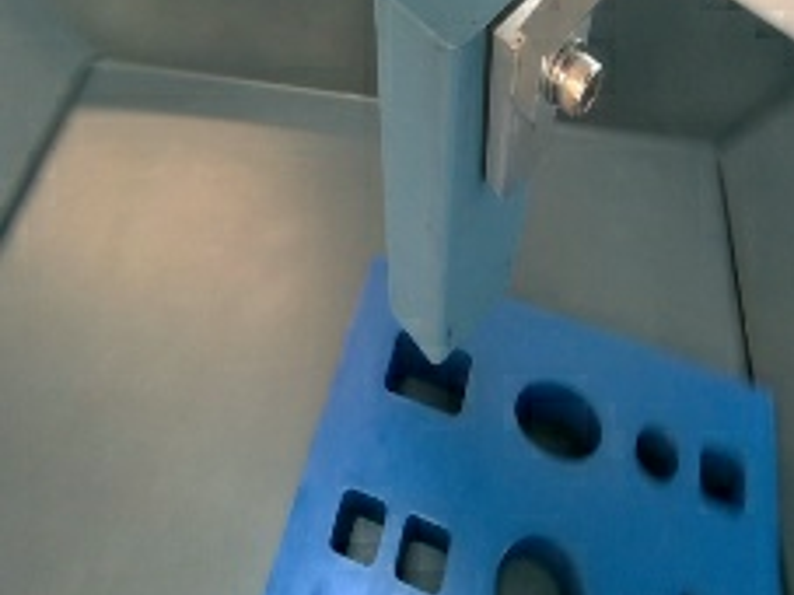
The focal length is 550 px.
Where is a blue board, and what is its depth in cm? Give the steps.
Position in the image: (641, 481)
Opposite edges: (306, 472), (774, 472)
Apparent size = 774 − 306 = 468 px
Physical size ≈ 23.7 cm
Depth = focal length × physical size ÷ apparent size = 550 × 23.7 ÷ 468 = 27.9 cm
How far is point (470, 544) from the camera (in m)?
0.260
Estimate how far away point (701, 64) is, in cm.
39.0
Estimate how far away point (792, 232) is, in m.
0.351
